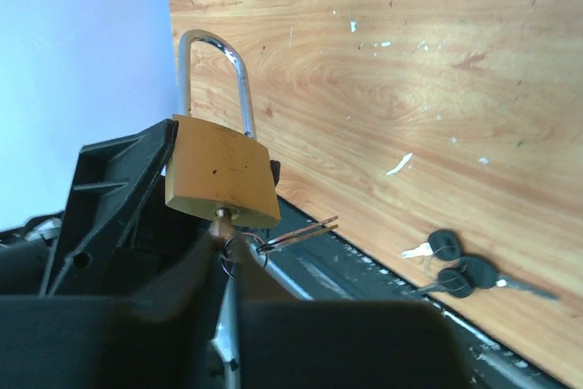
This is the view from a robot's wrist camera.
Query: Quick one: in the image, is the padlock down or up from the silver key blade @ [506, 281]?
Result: up
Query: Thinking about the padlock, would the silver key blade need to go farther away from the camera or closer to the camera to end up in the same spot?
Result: closer
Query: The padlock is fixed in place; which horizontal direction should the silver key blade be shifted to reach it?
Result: left
